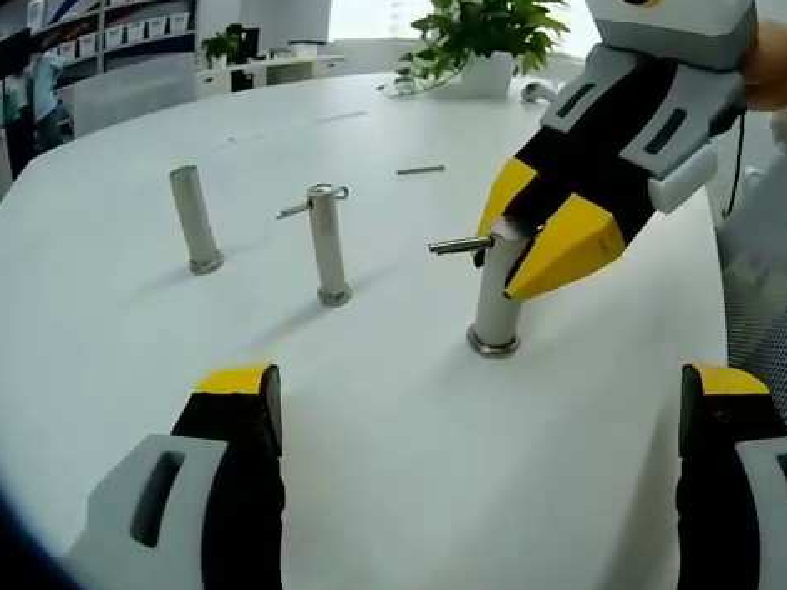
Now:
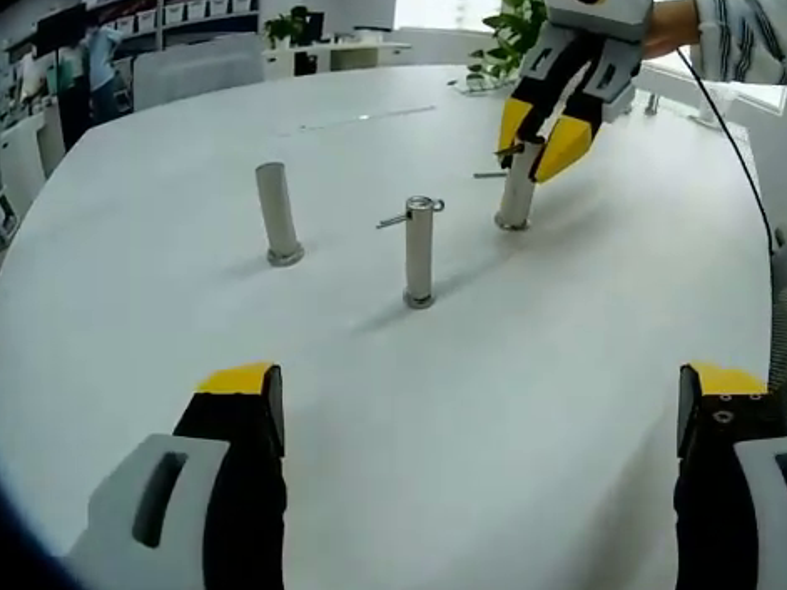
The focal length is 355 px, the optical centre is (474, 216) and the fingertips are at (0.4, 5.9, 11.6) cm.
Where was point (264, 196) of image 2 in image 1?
[180, 201]
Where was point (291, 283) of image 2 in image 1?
[211, 290]
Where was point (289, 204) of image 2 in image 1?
[204, 206]
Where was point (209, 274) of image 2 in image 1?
[136, 288]
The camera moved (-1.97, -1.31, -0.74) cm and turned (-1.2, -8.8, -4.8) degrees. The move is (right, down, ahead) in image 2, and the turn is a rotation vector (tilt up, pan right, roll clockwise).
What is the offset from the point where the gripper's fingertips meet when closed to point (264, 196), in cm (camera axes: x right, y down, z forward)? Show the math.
Same point in image 1: (180, 201)
Lens distortion: too large to triangulate
Depth by eye ≈ 18.7 cm
Right of the camera ≈ -12.7 cm
Down from the camera ≈ -1.2 cm
Offset = (right, down, depth) - fingertips = (-12.7, -1.2, 18.7) - (0.4, 5.9, 11.6) = (-13.1, -7.1, 7.1) cm
Between the fingers? no
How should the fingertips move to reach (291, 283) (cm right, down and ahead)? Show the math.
Same point in image 1: (211, 290)
Lens distortion: too large to triangulate
Depth by eye ≈ 19.6 cm
Right of the camera ≈ -11.4 cm
Down from the camera ≈ 4.1 cm
Offset = (right, down, depth) - fingertips = (-11.4, 4.1, 19.6) - (0.4, 5.9, 11.6) = (-11.8, -1.8, 8.0) cm
Between the fingers? no
